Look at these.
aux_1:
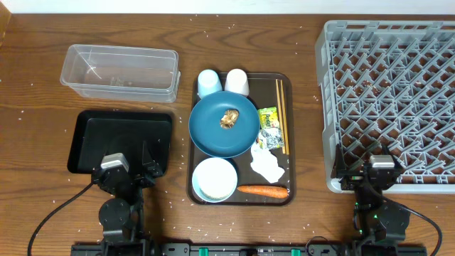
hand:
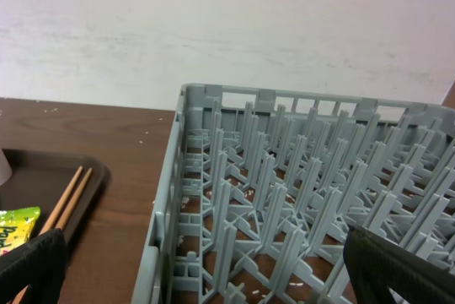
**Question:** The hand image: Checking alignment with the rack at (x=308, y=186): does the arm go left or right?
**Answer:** right

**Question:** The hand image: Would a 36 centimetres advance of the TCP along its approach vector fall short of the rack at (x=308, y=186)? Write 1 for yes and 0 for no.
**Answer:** 0

